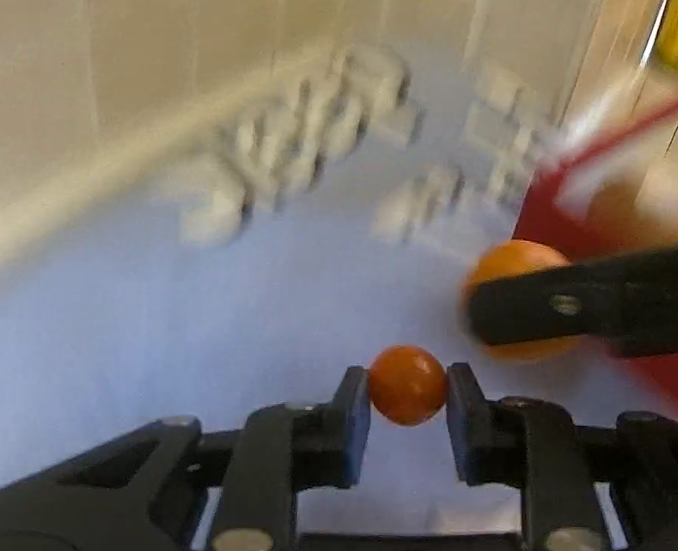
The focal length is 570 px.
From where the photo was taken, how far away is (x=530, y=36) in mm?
327

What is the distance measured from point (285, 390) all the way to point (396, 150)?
0.173 m

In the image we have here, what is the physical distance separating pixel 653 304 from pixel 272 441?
7.0cm

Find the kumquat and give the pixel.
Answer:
[408, 384]

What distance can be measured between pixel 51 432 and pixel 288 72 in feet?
0.888

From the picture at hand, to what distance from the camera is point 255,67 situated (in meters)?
0.376

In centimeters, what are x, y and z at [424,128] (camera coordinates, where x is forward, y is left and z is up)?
(34.7, -5.4, 9.3)

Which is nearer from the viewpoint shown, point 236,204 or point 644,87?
point 236,204

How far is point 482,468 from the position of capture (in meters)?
0.098

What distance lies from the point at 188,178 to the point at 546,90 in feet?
0.771

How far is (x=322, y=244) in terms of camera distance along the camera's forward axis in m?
0.300

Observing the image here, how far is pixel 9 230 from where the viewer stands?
27.1 cm

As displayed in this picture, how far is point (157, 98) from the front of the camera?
0.325 m

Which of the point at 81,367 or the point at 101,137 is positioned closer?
the point at 81,367

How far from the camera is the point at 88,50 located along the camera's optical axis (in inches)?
10.42

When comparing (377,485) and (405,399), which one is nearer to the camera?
(405,399)

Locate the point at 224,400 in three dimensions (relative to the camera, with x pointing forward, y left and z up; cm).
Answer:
(23.7, 5.0, -5.4)

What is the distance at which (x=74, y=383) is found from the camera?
0.231 metres
